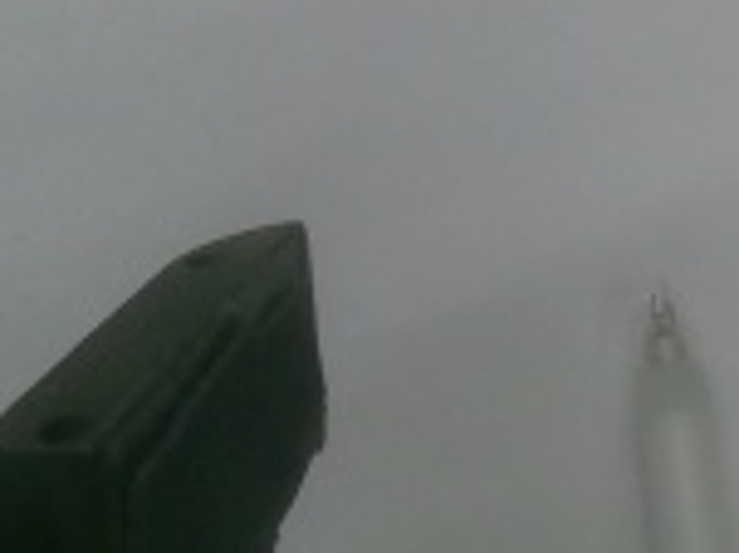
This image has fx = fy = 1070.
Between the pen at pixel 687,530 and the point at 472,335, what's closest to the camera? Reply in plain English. It's the pen at pixel 687,530.
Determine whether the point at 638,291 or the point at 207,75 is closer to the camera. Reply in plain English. the point at 638,291
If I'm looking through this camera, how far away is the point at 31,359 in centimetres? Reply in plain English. The camera is 18.3 centimeters from the point at 31,359.
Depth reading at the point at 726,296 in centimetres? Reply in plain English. Estimated at 17.1 centimeters.
